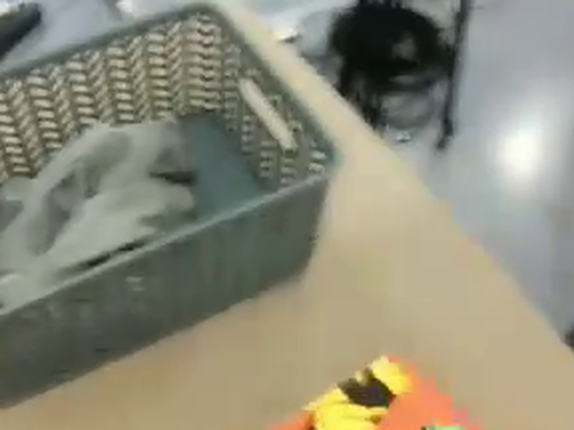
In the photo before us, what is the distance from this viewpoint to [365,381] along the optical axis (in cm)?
46.3

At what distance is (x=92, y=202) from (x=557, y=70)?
6.323ft

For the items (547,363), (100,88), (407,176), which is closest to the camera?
(547,363)

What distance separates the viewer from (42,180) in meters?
0.52

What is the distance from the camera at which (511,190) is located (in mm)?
1791

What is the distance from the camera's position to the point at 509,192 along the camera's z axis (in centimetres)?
178.5

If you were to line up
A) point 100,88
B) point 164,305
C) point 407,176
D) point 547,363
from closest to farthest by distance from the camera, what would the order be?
point 164,305, point 547,363, point 100,88, point 407,176

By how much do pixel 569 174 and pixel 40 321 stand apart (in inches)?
66.18

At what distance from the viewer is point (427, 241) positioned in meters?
0.60

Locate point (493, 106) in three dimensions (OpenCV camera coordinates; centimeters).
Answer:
(58.1, -31.1, 198.7)

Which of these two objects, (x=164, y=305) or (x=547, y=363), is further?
(x=547, y=363)

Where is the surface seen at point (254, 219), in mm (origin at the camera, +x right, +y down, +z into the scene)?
(-21, 3, 472)

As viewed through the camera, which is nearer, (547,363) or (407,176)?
(547,363)

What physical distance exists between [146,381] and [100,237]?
11.2 centimetres

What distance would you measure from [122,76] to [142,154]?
0.11m

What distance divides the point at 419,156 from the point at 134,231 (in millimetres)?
1440

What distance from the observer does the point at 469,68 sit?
209.3 cm

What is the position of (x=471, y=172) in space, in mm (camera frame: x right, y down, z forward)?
(473, -114, 1828)

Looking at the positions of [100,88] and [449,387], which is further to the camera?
[100,88]

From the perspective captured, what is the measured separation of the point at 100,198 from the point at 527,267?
4.382 ft

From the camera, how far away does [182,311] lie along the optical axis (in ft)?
1.71

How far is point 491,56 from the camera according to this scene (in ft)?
7.00

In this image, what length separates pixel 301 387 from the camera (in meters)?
0.52
